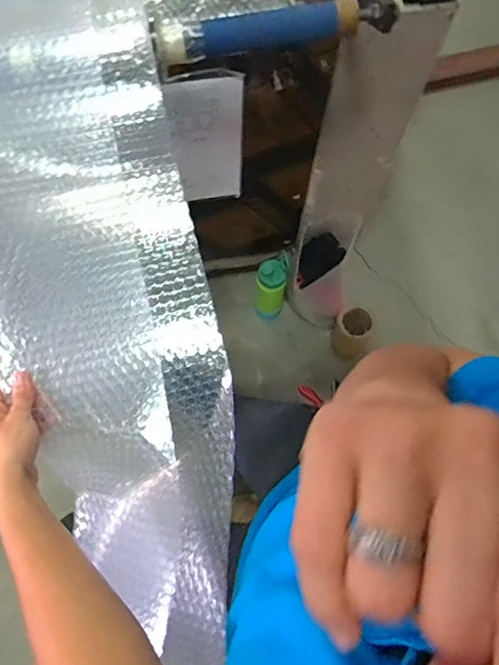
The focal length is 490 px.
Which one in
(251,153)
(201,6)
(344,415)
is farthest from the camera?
(251,153)

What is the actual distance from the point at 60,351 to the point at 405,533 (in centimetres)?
44.4

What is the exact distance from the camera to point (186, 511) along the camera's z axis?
1.672ft

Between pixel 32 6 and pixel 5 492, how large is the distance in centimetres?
53.3

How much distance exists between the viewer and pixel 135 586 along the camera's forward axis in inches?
19.55

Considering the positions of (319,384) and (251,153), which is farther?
(319,384)

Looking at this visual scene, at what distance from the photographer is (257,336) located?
4.273 feet

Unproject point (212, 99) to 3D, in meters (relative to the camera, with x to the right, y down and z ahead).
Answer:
(-0.056, -0.353, 0.737)

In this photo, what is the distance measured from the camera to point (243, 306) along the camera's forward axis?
132.7cm

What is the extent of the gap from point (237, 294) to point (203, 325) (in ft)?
2.73

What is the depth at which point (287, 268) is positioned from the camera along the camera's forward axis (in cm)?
116.1

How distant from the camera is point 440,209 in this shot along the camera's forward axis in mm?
1521

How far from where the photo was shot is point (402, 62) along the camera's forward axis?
779 millimetres

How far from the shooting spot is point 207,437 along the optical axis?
517 millimetres

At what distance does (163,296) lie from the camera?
20.03 inches

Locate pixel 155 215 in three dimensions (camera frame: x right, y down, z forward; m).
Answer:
(-0.103, -0.128, 0.532)

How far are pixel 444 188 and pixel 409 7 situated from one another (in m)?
0.88

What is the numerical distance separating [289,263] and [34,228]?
2.370 ft

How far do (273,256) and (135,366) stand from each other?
72.0 centimetres

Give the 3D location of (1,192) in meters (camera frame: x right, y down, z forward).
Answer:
(-0.261, -0.147, 0.512)

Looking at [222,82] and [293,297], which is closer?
[222,82]

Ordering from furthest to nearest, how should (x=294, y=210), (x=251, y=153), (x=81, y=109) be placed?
(x=294, y=210)
(x=251, y=153)
(x=81, y=109)

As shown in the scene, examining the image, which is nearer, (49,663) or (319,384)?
(49,663)
